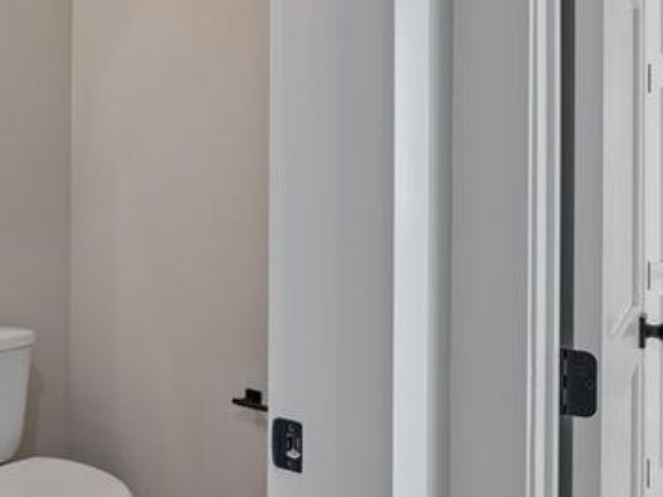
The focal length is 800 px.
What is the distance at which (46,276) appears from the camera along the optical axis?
2336 millimetres

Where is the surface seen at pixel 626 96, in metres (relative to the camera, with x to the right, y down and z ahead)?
(0.46, -0.24, 1.37)

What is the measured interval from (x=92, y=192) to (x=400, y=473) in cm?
182

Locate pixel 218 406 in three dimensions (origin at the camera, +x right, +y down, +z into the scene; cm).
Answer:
(-32, 43, 219)

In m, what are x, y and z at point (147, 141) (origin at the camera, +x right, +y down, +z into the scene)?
(-0.54, -0.31, 2.26)

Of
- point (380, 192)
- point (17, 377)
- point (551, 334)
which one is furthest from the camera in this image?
point (17, 377)

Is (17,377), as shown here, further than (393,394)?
Yes

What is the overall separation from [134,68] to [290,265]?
1673mm

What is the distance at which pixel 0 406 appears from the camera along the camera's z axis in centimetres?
199

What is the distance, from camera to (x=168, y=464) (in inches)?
89.9

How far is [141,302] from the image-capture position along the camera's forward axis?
230cm

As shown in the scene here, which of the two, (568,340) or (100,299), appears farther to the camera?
(100,299)

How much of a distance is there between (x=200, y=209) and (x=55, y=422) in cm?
85

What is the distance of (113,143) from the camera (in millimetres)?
2330

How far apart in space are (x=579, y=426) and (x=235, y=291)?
1.22 metres

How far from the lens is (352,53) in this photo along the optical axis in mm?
753

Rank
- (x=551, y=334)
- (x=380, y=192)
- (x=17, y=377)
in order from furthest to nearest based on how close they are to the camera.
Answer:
(x=17, y=377)
(x=551, y=334)
(x=380, y=192)

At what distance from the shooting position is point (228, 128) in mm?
2125

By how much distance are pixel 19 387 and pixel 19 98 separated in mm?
836

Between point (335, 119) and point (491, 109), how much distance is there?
19 cm

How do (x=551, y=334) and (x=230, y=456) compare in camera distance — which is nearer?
(x=551, y=334)

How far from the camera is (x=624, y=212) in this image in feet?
4.36

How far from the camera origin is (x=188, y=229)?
7.24ft
